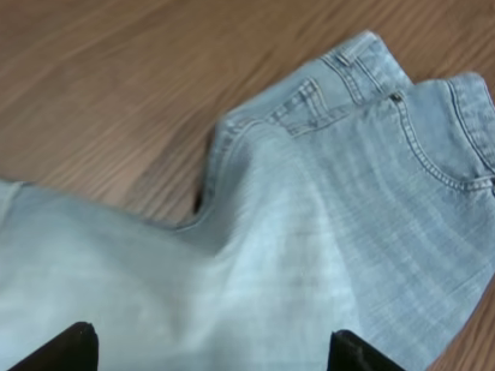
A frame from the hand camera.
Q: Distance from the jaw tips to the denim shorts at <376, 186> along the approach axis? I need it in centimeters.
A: About 21.8 centimeters.
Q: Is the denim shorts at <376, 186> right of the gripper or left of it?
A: Pretty sure it's right.
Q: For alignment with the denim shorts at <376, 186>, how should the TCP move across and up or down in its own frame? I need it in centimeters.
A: It's 12.9 centimeters to the right and 5.1 centimeters down in the gripper's frame.
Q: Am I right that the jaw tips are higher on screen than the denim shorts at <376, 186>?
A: No.
